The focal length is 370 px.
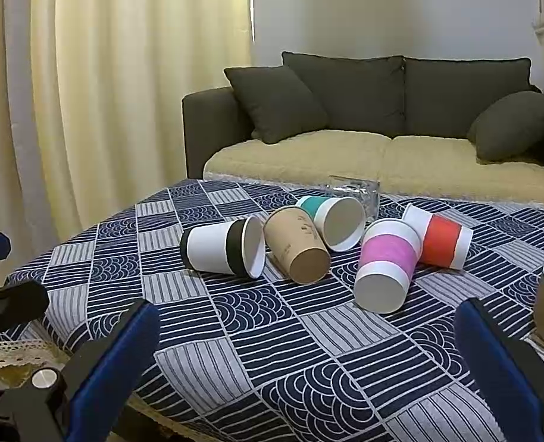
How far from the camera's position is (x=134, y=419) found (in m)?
0.663

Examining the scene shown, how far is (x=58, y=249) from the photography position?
530 mm

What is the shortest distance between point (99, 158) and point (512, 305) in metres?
1.180

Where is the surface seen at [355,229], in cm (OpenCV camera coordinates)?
(11.6, 1.2, 50.1)

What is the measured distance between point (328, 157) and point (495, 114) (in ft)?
1.857

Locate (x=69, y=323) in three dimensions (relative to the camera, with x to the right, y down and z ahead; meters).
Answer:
(-0.242, 0.123, 0.374)

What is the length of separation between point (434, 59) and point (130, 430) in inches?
65.72

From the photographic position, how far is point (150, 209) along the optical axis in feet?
2.220

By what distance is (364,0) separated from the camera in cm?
138.4

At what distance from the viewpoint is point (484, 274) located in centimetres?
39.7

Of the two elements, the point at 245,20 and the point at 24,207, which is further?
the point at 245,20

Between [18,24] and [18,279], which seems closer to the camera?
[18,279]

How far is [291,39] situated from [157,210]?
129.7cm

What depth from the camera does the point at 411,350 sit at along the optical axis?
29.6 cm

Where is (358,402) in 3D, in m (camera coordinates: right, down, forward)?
(0.064, 0.141, 0.253)

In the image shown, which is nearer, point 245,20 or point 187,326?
point 187,326

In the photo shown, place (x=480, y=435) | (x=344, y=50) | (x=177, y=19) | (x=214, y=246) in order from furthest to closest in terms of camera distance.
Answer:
(x=344, y=50) > (x=177, y=19) > (x=214, y=246) > (x=480, y=435)

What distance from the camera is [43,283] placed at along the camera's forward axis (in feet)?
1.407

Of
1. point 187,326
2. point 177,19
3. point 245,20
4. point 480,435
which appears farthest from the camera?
point 245,20

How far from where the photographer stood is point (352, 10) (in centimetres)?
142.6

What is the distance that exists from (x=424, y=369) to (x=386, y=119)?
127.3 centimetres

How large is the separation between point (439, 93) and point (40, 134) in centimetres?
138.2

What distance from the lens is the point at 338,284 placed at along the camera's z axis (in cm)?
41.6
